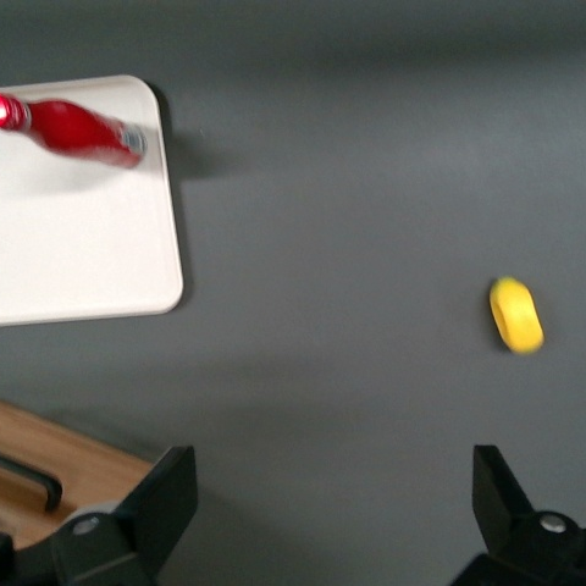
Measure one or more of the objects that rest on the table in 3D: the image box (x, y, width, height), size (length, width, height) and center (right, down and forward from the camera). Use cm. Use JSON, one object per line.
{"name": "yellow computer mouse", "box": [490, 277, 53, 77], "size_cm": [8.6, 4.4, 5.1], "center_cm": [24.6, 2.5, 50.6]}

